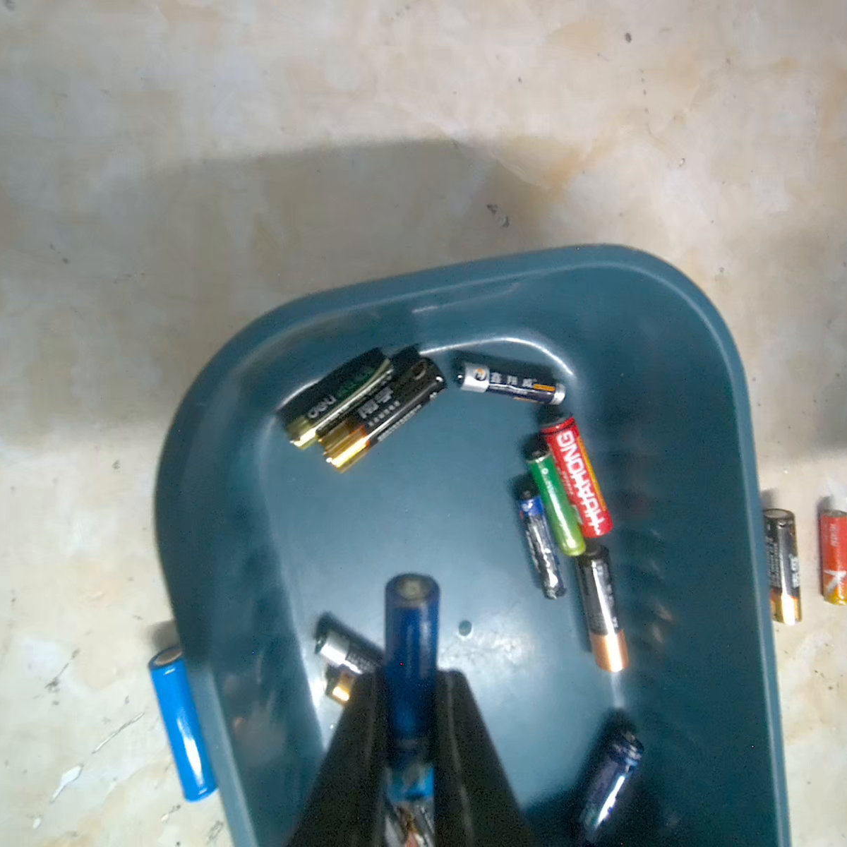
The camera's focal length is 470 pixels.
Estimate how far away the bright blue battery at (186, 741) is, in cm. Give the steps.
Real size ≈ 5.1 cm
Edge pixels: (162, 650), (201, 799)
Apparent size = √((201 − 162)² + (799 − 650)²) = 154 px
Depth = focal length × real size / apparent size = 470 × 5.1 / 154 = 15.6 cm
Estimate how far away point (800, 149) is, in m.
0.215
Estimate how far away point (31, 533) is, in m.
0.157
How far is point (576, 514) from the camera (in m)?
0.191
